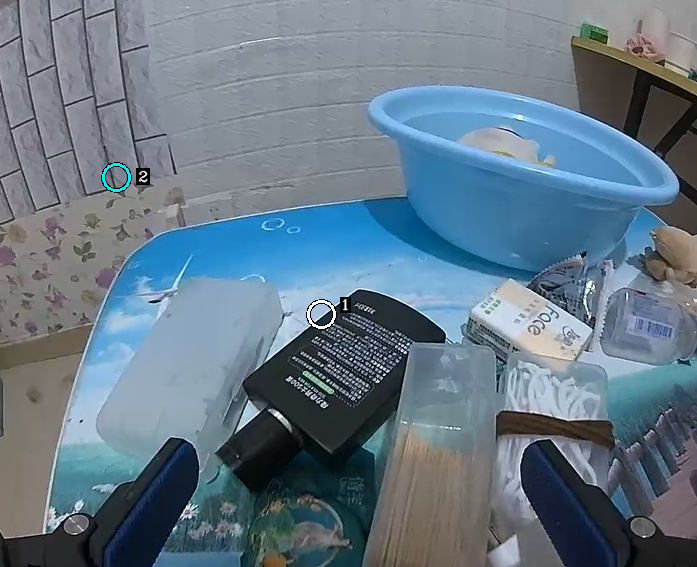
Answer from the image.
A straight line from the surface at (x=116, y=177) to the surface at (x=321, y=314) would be 69.2 cm long.
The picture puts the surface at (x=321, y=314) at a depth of 23.5 cm.
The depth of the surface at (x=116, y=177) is 68.1 cm.
